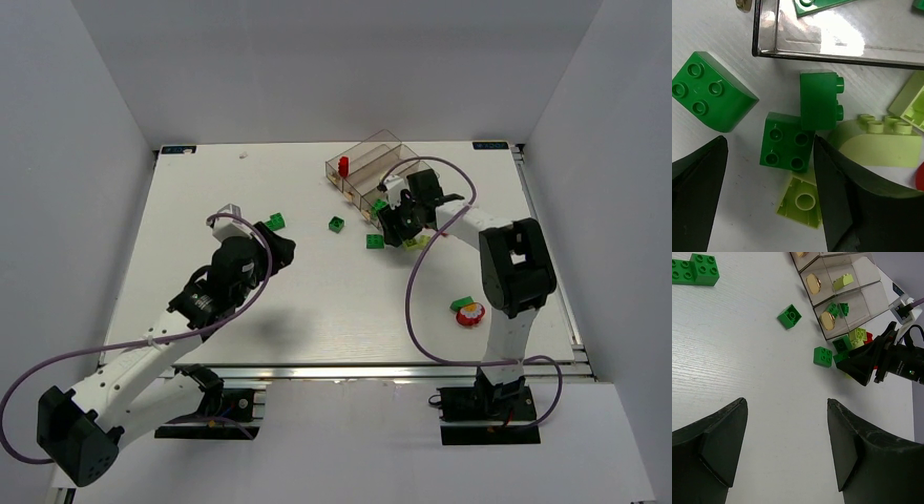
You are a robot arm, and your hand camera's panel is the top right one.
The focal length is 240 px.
Q: how far are the fingertips from the rounded dark green lego at 711,90?
1) 5 inches 2) 1 inch 3) 2 inches 4) 3 inches
3
Would the gripper have to move left or right to meet the lime legos at 875,139?
1) right 2) left
1
